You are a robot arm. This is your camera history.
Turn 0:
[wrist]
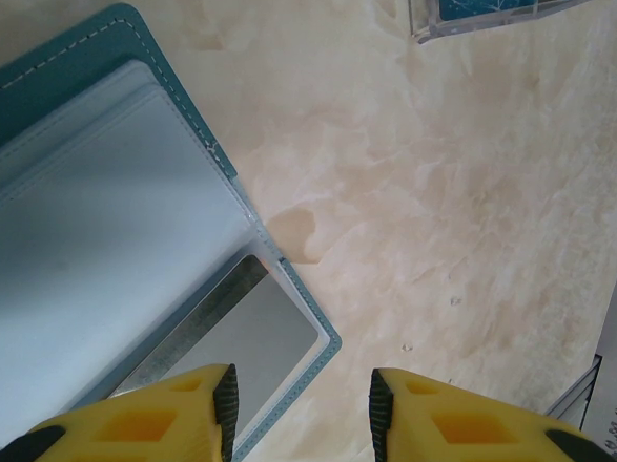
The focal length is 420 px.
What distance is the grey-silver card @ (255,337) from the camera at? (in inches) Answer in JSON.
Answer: {"estimate_in": 6.1}
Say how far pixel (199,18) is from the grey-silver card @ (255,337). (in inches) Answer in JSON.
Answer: {"estimate_in": 4.3}
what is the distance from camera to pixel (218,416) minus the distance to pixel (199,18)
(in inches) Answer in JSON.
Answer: {"estimate_in": -2.0}
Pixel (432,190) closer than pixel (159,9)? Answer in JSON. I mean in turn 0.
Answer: {"estimate": false}
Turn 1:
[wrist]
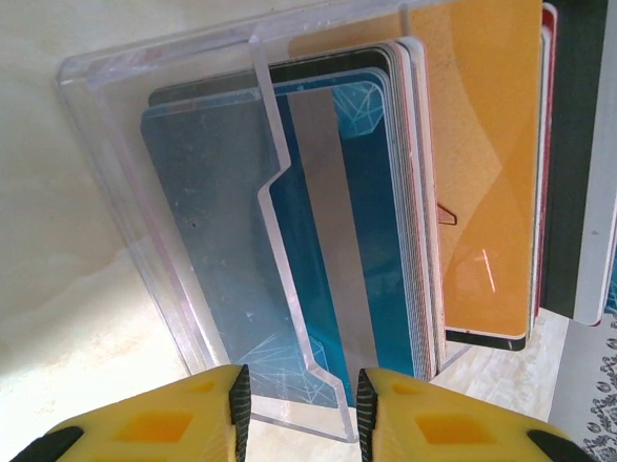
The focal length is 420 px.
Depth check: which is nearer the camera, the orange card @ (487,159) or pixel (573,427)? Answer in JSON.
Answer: {"estimate": "orange card @ (487,159)"}
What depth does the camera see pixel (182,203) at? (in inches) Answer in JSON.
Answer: {"estimate_in": 3.8}
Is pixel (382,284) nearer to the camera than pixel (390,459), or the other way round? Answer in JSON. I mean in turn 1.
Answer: {"estimate": "pixel (390,459)"}
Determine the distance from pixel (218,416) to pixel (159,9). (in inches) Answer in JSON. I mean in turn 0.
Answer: {"estimate_in": 4.3}
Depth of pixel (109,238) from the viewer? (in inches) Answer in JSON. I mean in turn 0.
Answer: {"estimate_in": 4.4}
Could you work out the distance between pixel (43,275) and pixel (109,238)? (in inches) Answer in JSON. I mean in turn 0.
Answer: {"estimate_in": 0.7}
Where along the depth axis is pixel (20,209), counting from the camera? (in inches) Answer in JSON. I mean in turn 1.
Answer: {"estimate_in": 3.3}
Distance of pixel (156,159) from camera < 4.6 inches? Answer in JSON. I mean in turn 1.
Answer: {"estimate": true}
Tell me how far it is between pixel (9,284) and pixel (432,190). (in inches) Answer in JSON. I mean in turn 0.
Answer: {"estimate_in": 7.7}
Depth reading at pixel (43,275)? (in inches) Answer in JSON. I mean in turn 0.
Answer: {"estimate_in": 4.1}
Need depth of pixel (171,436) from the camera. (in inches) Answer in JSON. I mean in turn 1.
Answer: {"estimate_in": 2.8}
